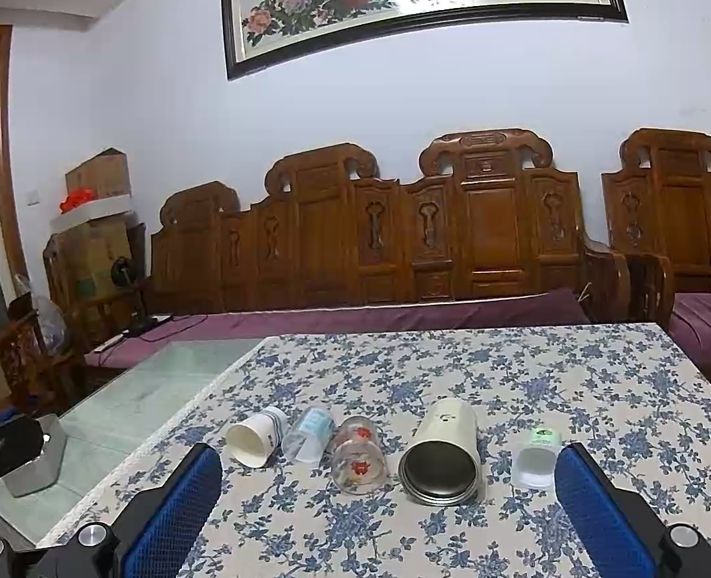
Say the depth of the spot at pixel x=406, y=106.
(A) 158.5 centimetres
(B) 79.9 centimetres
A
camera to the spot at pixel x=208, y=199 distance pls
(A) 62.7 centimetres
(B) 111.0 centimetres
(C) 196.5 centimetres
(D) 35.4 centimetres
C
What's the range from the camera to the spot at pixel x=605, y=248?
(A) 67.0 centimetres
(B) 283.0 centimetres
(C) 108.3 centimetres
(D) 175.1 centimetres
C
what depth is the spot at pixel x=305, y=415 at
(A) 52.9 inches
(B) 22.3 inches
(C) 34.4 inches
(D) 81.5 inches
B
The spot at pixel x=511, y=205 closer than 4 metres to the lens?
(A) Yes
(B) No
A
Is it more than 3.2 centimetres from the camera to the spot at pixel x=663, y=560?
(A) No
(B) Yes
B
